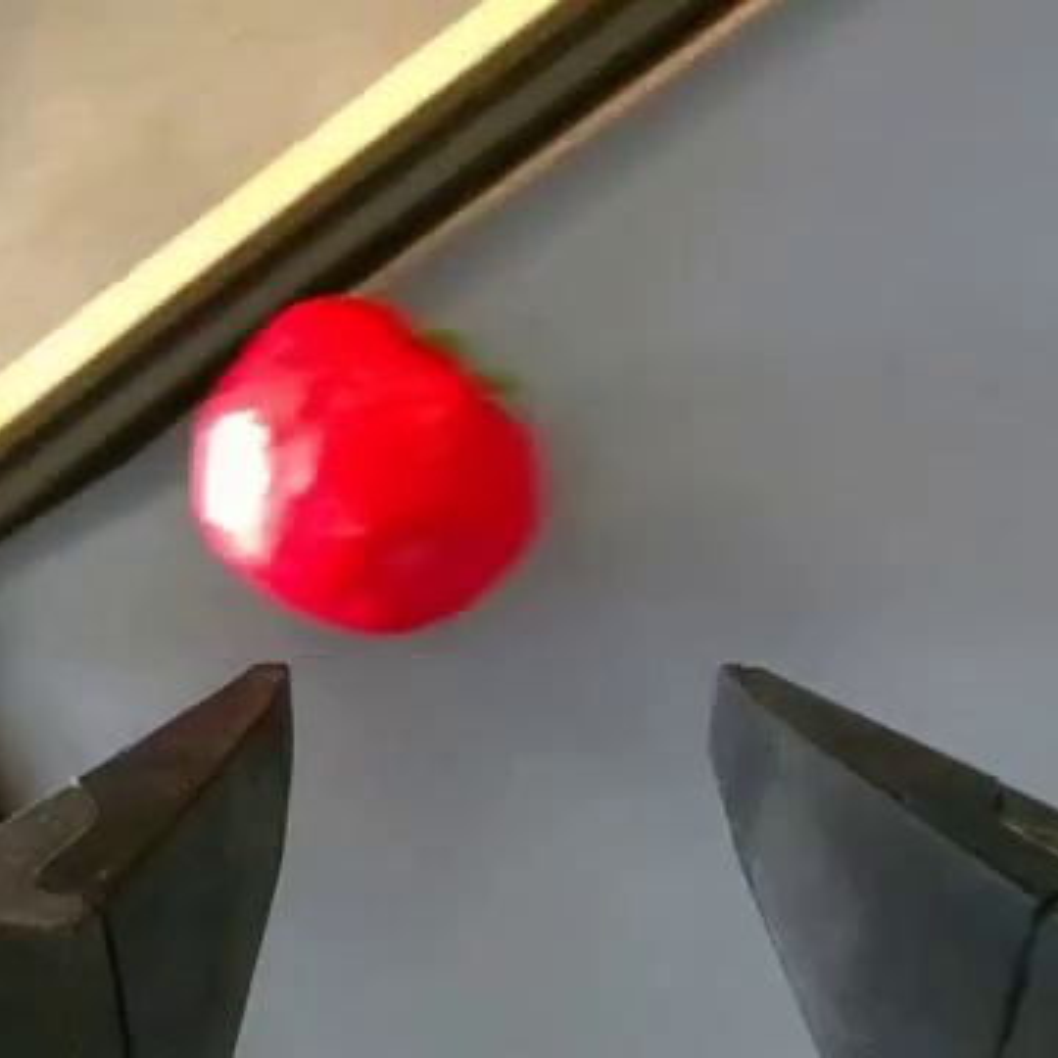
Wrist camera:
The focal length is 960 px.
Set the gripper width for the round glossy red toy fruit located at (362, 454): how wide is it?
6.7 cm
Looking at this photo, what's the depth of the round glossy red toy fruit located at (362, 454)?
17.6 cm
